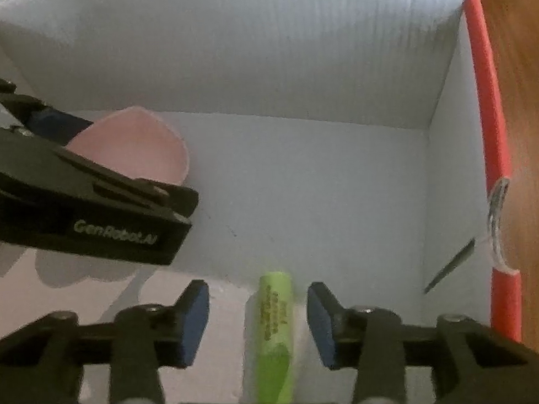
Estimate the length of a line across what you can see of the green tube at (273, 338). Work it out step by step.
Physical size ≈ 1.8 cm
Opposite edges: (255, 338), (293, 338)
Size in pixels = 293 - 255 = 38 px
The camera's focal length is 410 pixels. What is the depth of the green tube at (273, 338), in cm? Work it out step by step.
Depth = focal length · physical size / size in pixels = 410 · 1.8 / 38 = 19.4 cm
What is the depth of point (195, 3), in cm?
18.6
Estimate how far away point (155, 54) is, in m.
0.22
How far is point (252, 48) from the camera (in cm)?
20.7
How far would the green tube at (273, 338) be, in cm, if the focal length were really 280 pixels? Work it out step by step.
Depth = focal length · physical size / size in pixels = 280 · 1.8 / 38 = 13.3 cm
